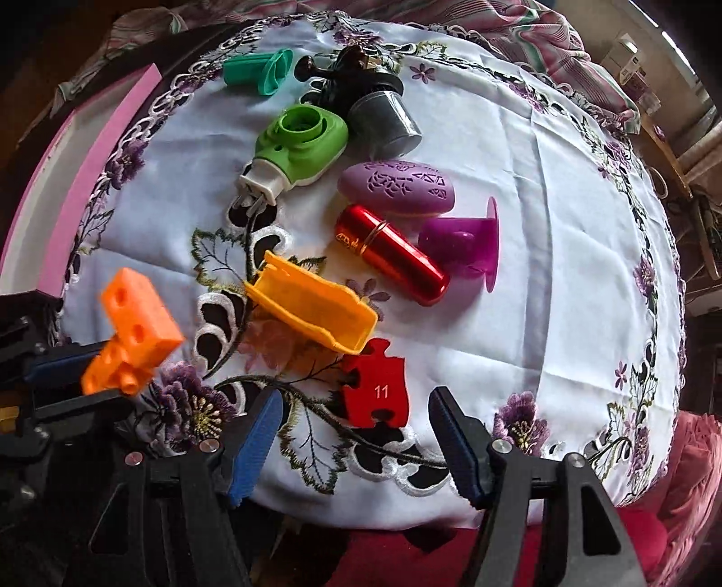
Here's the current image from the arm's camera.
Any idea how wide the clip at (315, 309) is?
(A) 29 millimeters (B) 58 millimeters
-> (A) 29 millimeters
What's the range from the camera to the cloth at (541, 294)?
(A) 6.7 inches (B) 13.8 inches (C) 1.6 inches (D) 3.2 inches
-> (A) 6.7 inches
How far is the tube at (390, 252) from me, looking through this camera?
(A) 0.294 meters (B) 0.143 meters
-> (B) 0.143 meters
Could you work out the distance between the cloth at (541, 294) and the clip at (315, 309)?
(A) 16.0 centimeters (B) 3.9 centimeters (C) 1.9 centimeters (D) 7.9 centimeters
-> (A) 16.0 centimeters
